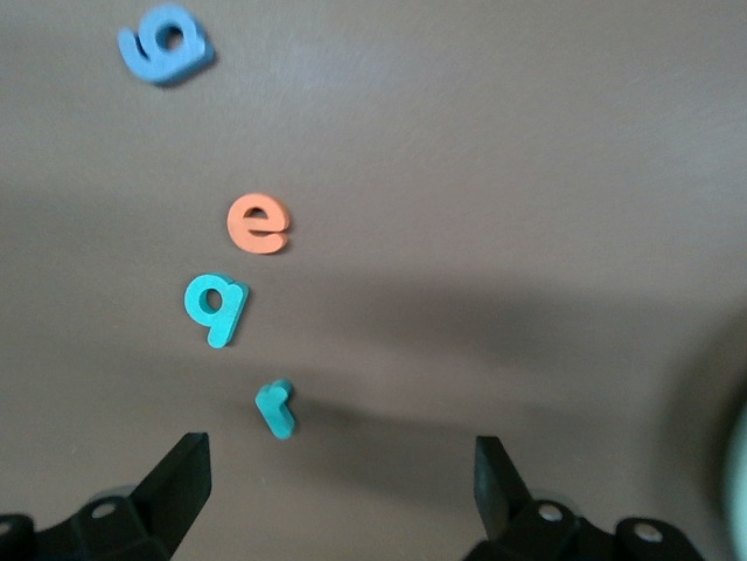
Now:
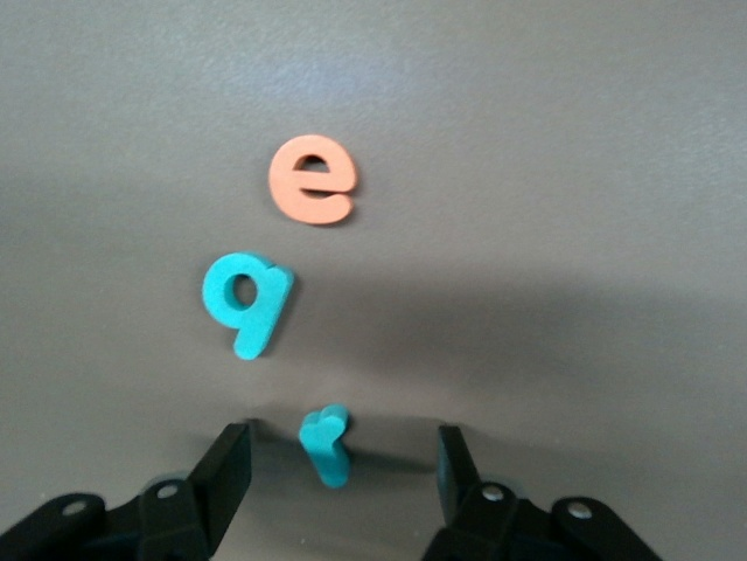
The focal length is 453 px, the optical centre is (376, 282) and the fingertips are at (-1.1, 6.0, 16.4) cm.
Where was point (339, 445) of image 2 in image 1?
[285, 407]
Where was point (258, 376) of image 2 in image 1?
[226, 359]
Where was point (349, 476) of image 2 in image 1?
[293, 429]
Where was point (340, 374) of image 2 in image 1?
[286, 357]
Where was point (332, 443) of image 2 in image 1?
[279, 406]
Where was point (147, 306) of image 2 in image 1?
[146, 312]
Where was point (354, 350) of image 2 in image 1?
[295, 339]
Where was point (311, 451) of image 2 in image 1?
[264, 412]
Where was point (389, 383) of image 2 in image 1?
[322, 362]
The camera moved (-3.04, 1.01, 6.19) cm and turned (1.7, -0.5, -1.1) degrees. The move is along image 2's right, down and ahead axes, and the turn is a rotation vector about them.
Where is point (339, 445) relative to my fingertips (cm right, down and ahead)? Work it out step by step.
Match in image 1: (285, 407)
Lens distortion: small
Without the rotation = (285, 407) rotated by (-1.7, 0.5, 1.1) degrees = (286, 420)
Parallax in x = 286 − 339 = -53 px
Pixels from centre = 286 − 376 = -90 px
Depth = (focal length × move right − pixels from centre × move ahead) / parallax = (453 × (-3.04) − (-90) × 6.19) / (-53) = (-1377.12 − (-557.1)) / (-53) = -820.02 / (-53) = 15.5 cm
Right of the camera = (x − centre x) × depth / focal length = (339 − 376) × 15.5 / 453 = -1.3 cm
Down from the camera = (y − centre y) × depth / focal length = (445 − 282) × 15.5 / 453 = 5.6 cm
From the fingertips = (right, down, depth) − fingertips = (-1.3, 5.6, 15.5) − (-1.1, 6.0, 16.4) = (-0.2, -0.4, -0.9) cm
Is that point where the fingertips would close? yes
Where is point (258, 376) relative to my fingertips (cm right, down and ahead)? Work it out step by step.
Match in image 1: (226, 359)
Lens distortion: small
Without the rotation = (226, 359) rotated by (-1.7, 0.5, 1.1) degrees = (228, 370)
Parallax in x = 228 − 258 = -30 px
Pixels from centre = 228 − 376 = -148 px
Depth = (focal length × move right − pixels from centre × move ahead) / parallax = (453 × (-3.04) − (-148) × 6.19) / (-30) = (-1377.12 − (-916.12)) / (-30) = -461 / (-30) = 15.4 cm
Right of the camera = (x − centre x) × depth / focal length = (258 − 376) × 15.4 / 453 = -4.0 cm
Down from the camera = (y − centre y) × depth / focal length = (376 − 282) × 15.4 / 453 = 3.2 cm
From the fingertips = (right, down, depth) − fingertips = (-4.0, 3.2, 15.4) − (-1.1, 6.0, 16.4) = (-2.9, -2.8, -1.0) cm
Is that point where the fingertips would close? no
